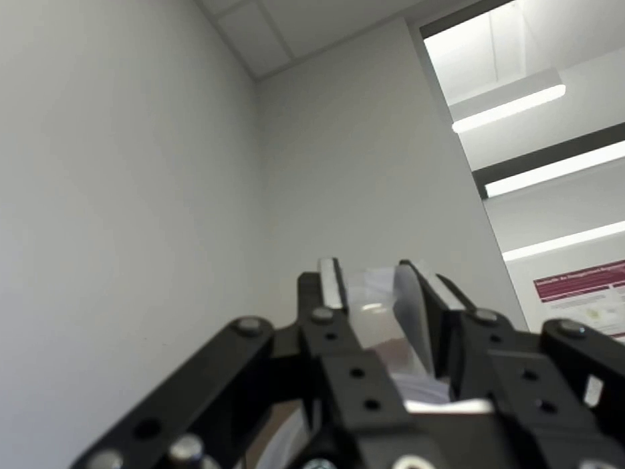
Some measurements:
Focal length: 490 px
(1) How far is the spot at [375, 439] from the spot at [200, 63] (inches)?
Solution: 56.3 in
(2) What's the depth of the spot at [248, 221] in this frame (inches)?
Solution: 57.6 in
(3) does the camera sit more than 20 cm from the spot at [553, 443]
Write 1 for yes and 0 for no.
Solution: 0
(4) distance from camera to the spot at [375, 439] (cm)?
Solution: 7.8 cm
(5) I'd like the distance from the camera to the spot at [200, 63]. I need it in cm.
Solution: 137.0 cm
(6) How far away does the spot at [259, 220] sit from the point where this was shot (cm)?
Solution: 155.6 cm
